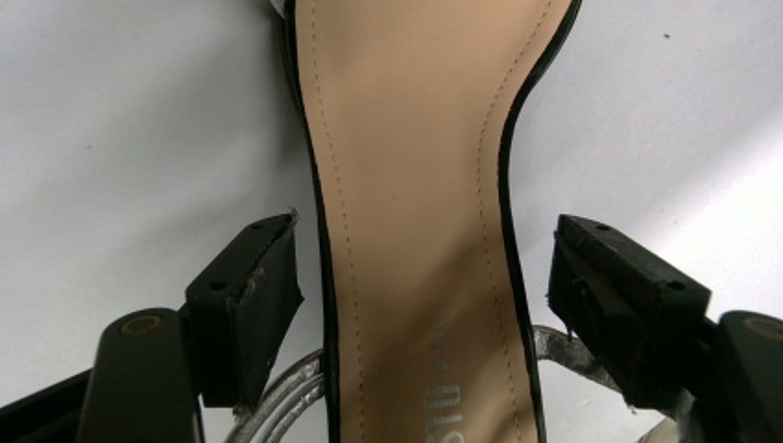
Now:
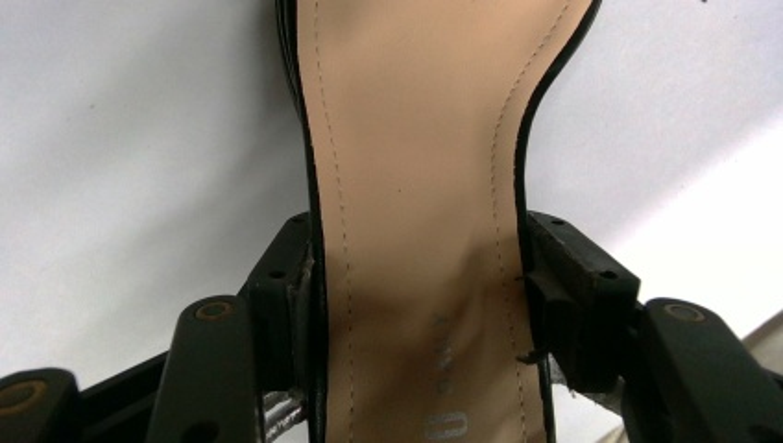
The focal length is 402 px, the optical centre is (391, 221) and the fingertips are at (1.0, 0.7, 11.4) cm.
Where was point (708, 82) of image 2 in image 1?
[678, 111]
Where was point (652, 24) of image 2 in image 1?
[620, 59]
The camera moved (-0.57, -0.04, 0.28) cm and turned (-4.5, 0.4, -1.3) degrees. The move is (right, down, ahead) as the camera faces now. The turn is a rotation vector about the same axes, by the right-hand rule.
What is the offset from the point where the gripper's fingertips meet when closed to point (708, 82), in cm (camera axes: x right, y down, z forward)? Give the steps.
Match in image 1: (678, 111)
Lens distortion: small
With the camera's turn undone = (678, 111) rotated by (4.5, -0.4, 1.3) degrees = (684, 84)
Disparity in x = 684 - 708 = -24 px
Pixels from centre = 684 - 391 = 293 px
Depth = (focal length × move right - pixels from centre × move ahead) / disparity = (402 × (-0.57) - 293 × 0.28) / (-24) = (-229.14 - 82.04) / (-24) = -311.18 / (-24) = 13.0 cm
Right of the camera = (x - centre x) × depth / focal length = (708 - 391) × 13.0 / 402 = 10.3 cm
Down from the camera = (y - centre y) × depth / focal length = (82 - 221) × 13.0 / 402 = -4.5 cm
Offset = (right, down, depth) - fingertips = (10.3, -4.5, 13.0) - (1.0, 0.7, 11.4) = (9.3, -5.2, 1.6) cm
Between the fingers? no
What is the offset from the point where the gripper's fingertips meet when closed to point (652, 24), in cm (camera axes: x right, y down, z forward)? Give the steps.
Match in image 1: (620, 59)
Lens distortion: small
With the camera's turn undone = (620, 59) rotated by (4.5, -0.4, 1.3) degrees = (628, 27)
Disparity in x = 628 - 652 = -24 px
Pixels from centre = 628 - 391 = 237 px
Depth = (focal length × move right - pixels from centre × move ahead) / disparity = (402 × (-0.57) - 237 × 0.28) / (-24) = (-229.14 - 66.36) / (-24) = -295.5 / (-24) = 12.3 cm
Right of the camera = (x - centre x) × depth / focal length = (652 - 391) × 12.3 / 402 = 8.0 cm
Down from the camera = (y - centre y) × depth / focal length = (24 - 221) × 12.3 / 402 = -6.0 cm
Offset = (right, down, depth) - fingertips = (8.0, -6.0, 12.3) - (1.0, 0.7, 11.4) = (7.0, -6.7, 0.9) cm
Between the fingers? no
